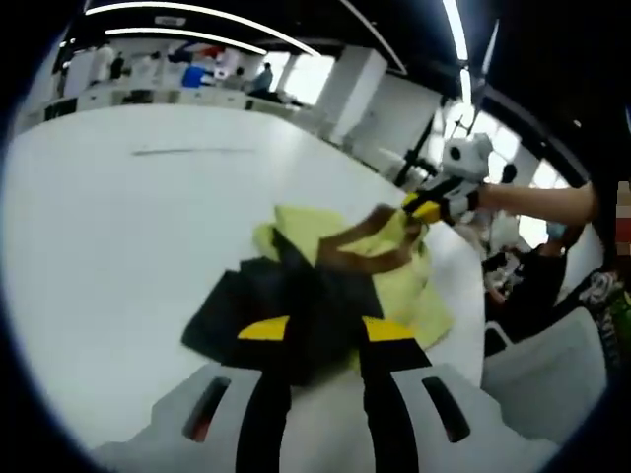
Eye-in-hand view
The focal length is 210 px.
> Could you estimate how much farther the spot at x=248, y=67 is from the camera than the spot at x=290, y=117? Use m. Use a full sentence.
The offset in depth of the spot at x=248, y=67 relative to the spot at x=290, y=117 is 1.88 m.
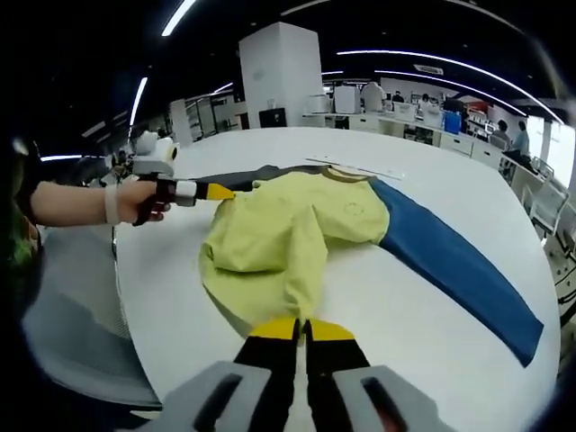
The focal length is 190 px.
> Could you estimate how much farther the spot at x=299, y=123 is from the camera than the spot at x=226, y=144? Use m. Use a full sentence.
The offset in depth of the spot at x=299, y=123 relative to the spot at x=226, y=144 is 1.71 m.
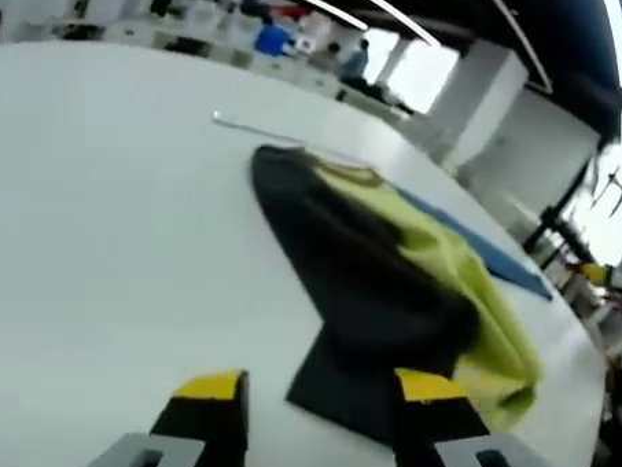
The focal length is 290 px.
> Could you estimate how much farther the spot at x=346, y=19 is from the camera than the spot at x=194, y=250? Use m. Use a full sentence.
The offset in depth of the spot at x=346, y=19 relative to the spot at x=194, y=250 is 4.90 m.
